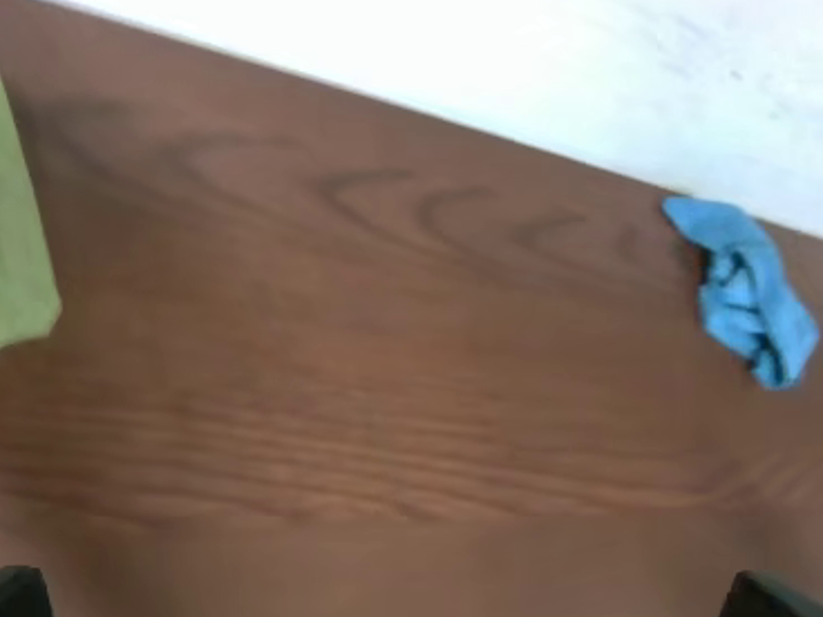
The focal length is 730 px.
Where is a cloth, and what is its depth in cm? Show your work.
Pixel: (757, 316)
Edge pixels: (693, 199), (791, 384)
Apparent size = sqrt((791 - 693)^2 + (384 - 199)^2) = 209 px
Physical size: about 22.2 cm
Depth = focal length * physical size / apparent size = 730 * 22.2 / 209 = 77.5 cm
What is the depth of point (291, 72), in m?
0.575
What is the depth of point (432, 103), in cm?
65.9
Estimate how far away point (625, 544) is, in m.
0.593
